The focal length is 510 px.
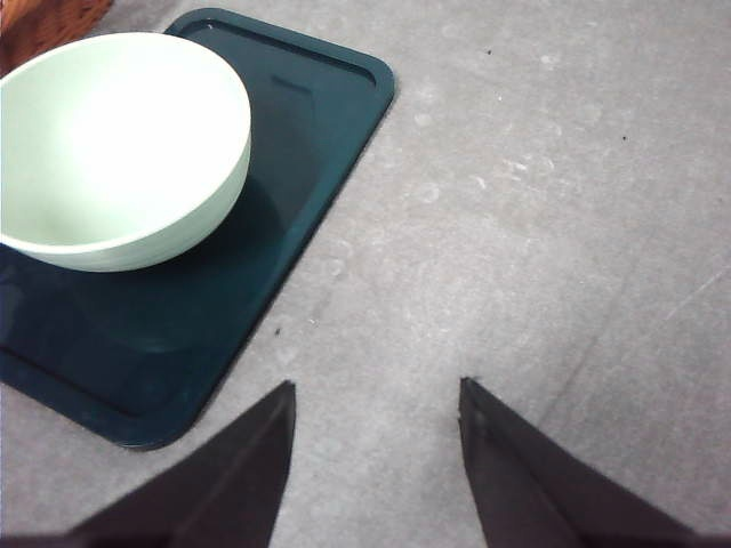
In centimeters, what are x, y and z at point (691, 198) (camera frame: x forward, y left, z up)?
(29.6, -18.0, 4.3)

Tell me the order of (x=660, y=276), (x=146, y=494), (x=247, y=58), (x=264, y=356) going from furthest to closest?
(x=247, y=58) → (x=660, y=276) → (x=264, y=356) → (x=146, y=494)

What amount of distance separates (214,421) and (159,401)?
2.7 centimetres

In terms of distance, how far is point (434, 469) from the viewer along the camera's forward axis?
228 mm

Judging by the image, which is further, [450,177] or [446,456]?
[450,177]

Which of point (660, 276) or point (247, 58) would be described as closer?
point (660, 276)

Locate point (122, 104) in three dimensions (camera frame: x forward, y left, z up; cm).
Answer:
(28.3, 13.7, 9.2)

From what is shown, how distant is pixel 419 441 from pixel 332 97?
21.4 cm

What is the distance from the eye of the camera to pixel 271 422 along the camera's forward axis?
101 mm

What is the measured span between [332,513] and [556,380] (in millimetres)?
119

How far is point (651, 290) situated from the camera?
0.882ft

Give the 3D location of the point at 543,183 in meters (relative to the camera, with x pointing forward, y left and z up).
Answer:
(0.300, -0.097, 0.052)

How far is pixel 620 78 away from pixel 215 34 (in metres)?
0.272

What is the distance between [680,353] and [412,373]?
131mm

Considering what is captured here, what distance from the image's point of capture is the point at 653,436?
235 mm

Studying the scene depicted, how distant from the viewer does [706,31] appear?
362 mm

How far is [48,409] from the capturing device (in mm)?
240

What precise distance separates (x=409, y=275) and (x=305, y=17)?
21.6cm

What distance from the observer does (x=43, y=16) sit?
1.000ft

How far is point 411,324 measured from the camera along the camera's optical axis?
260 mm

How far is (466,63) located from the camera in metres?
0.346

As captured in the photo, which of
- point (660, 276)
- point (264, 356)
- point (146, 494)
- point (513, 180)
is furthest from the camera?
point (513, 180)

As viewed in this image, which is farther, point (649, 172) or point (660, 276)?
point (649, 172)
